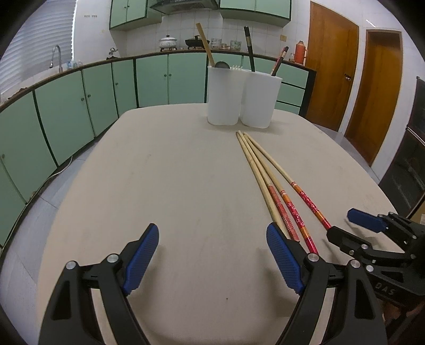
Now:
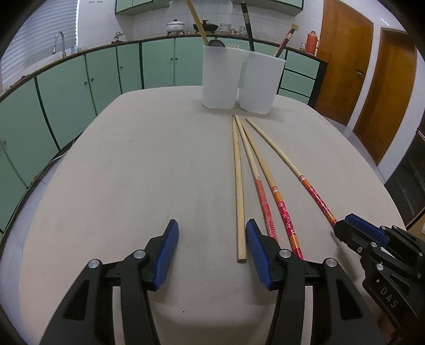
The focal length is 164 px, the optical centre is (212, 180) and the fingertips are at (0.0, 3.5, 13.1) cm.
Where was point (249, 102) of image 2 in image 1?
[250, 118]
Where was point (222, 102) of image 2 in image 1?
[227, 119]
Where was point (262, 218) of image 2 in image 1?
[281, 221]
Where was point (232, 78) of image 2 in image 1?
[235, 97]
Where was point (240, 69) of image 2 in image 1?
[242, 88]
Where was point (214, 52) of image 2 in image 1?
[220, 73]
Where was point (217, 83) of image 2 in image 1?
[222, 102]
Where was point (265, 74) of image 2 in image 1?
[264, 92]
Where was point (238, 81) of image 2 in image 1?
[241, 99]
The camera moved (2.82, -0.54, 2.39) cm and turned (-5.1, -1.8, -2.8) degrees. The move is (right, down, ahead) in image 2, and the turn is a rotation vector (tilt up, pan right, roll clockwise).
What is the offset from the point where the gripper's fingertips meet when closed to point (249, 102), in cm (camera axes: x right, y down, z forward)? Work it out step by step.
In image 1: (250, 118)
Lens distortion: large, but it has little effect on this depth
With the camera's turn undone = (250, 118) rotated by (5.1, 1.8, 2.8) degrees = (261, 102)
Parallax in x = 261 - 249 = 12 px
Pixels from centre = 261 - 212 = 49 px
Depth = (focal length * move right - pixels from centre * move ahead) / parallax = (164 * 2.82 - 49 * 2.39) / 12 = (462.48 - 117.11) / 12 = 345.37 / 12 = 28.8 cm
Right of the camera: about 7.2 cm
Down from the camera: about -15.2 cm
From the fingertips = (right, down, depth) - fingertips = (7.2, -15.2, 28.8) - (0.0, 3.5, 13.1) = (7.2, -18.7, 15.7) cm
Would the fingertips close on that exact spot? no
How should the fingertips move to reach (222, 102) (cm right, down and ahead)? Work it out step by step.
In image 1: (227, 119)
Lens distortion: too large to triangulate
Estimated depth: about 28.1 cm
Right of the camera: about 1.8 cm
Down from the camera: about -14.6 cm
From the fingertips = (right, down, depth) - fingertips = (1.8, -14.6, 28.1) - (0.0, 3.5, 13.1) = (1.8, -18.1, 15.0) cm
Would the fingertips close on that exact spot? no
